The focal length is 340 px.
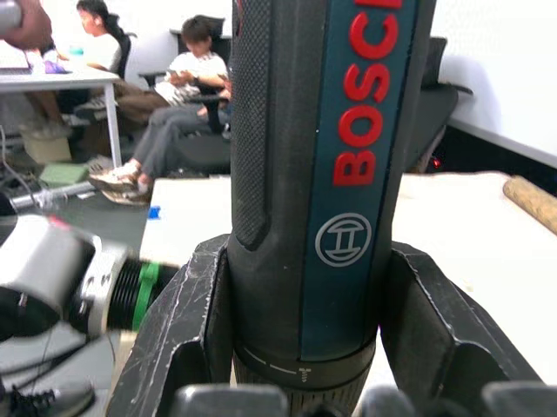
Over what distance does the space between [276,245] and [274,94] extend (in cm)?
2.7

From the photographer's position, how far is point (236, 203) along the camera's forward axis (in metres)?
0.068

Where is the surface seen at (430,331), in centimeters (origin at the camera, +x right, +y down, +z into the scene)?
(2.8, 2.3, 6.2)

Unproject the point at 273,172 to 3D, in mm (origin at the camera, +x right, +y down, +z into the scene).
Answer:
(-1, -6, 60)

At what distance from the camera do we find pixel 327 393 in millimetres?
80

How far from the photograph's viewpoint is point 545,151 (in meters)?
0.940

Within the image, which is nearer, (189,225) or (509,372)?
(509,372)

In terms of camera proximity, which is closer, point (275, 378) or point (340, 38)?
point (340, 38)

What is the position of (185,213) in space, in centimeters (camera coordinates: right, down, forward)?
(-14.9, 1.4, 54.0)

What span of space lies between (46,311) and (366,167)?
227mm

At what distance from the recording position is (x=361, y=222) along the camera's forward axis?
65 millimetres

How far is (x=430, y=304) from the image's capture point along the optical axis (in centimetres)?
6.2

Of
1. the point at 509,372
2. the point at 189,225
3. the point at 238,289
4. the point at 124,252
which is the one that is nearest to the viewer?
the point at 509,372

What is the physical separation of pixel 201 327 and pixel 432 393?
43 mm

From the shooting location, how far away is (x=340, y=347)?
0.076 m

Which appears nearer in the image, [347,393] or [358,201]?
[358,201]

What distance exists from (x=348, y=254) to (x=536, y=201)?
0.720 metres

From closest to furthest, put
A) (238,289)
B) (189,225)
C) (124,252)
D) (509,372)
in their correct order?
(509,372)
(238,289)
(124,252)
(189,225)

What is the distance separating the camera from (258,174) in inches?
2.43

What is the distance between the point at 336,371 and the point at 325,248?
3.3 centimetres

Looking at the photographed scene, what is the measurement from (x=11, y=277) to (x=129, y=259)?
68mm

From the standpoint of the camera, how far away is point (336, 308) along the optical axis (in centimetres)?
7.1

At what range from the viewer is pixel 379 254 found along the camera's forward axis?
7.0 cm
